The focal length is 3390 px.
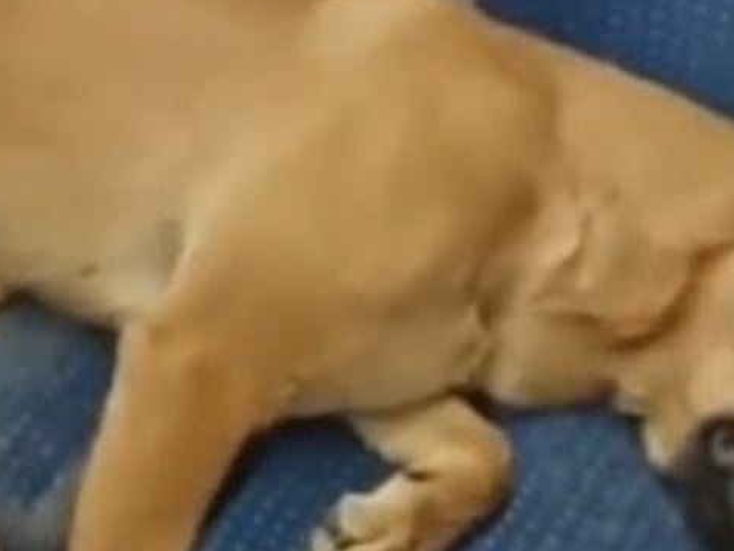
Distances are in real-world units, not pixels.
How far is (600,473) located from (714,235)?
0.13 metres

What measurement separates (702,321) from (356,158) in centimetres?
20

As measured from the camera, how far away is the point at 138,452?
5.35 feet

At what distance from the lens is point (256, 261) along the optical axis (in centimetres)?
167

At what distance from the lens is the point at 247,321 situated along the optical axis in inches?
65.4

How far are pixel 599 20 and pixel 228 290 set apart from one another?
32 centimetres

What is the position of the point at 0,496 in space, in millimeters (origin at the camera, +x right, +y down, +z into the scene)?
(-181, 109, 1673)

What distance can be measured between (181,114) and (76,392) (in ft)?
0.50

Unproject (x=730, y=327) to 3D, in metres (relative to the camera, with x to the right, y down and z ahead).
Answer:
(0.18, 0.03, 1.73)

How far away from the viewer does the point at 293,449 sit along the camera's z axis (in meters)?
1.72

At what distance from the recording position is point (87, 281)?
1.77 metres

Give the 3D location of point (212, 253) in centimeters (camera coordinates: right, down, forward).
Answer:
(-8, -1, 168)

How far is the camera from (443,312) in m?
1.71

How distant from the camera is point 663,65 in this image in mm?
1869

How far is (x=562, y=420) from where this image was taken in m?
1.77

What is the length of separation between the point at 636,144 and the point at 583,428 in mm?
150

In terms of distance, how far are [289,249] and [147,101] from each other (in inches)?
5.6

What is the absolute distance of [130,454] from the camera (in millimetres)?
1630
